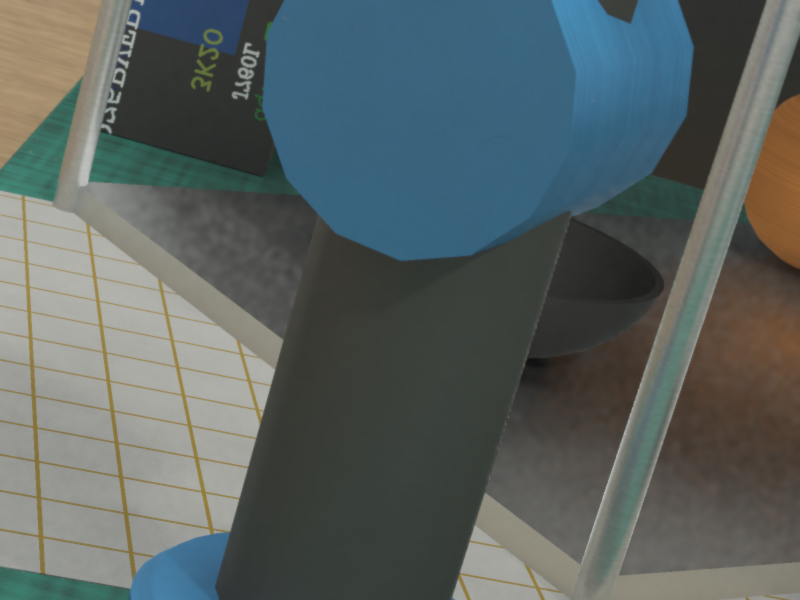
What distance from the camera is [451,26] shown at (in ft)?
1.330

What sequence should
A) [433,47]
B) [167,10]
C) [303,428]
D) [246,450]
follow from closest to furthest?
[433,47], [303,428], [246,450], [167,10]

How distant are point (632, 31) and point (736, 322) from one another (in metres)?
0.442

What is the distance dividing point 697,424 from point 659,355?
165 mm

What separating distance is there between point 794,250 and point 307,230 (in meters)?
0.225

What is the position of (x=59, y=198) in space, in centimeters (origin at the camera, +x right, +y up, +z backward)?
(-11.6, 3.5, -79.4)

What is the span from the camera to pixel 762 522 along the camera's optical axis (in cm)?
66.7

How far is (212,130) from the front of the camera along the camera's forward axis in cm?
90.1

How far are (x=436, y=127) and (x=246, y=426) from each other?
0.259m

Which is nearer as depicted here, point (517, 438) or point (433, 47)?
point (433, 47)

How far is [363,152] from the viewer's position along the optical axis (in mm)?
416

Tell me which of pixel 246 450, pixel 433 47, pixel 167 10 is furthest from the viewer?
pixel 167 10

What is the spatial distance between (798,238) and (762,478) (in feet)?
0.805

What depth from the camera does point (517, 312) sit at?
17.23 inches

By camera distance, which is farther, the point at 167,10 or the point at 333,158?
the point at 167,10

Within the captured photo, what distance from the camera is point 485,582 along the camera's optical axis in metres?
0.599

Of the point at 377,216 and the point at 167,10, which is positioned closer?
the point at 377,216

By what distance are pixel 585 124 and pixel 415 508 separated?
3.35 inches

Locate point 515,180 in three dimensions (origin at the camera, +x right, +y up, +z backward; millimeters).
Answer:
(20, 21, -405)

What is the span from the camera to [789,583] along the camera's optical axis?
2.122ft

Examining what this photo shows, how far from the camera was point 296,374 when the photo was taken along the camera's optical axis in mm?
445

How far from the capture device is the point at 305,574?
17.63 inches

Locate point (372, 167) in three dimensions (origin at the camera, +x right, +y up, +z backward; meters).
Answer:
(-0.005, 0.024, -0.416)
